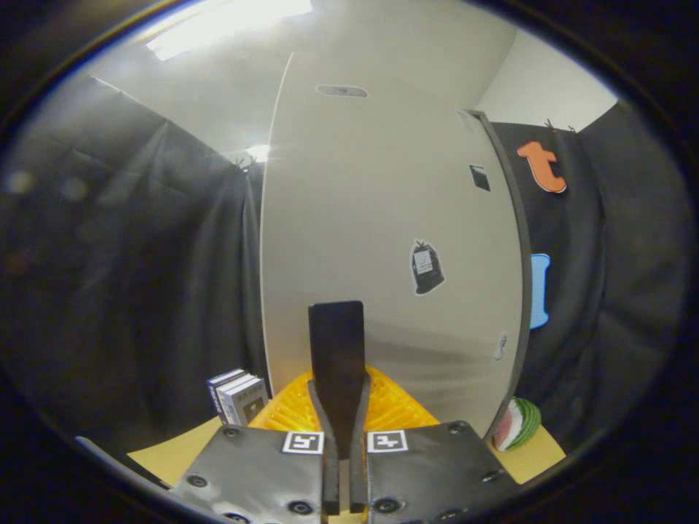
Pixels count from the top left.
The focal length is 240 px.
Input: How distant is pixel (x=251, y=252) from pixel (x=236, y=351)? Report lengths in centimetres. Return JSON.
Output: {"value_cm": 50.7}
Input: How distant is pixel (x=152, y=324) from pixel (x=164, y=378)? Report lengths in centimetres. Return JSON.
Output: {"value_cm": 21.3}
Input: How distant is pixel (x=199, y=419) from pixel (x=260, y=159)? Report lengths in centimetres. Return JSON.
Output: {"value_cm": 142.3}
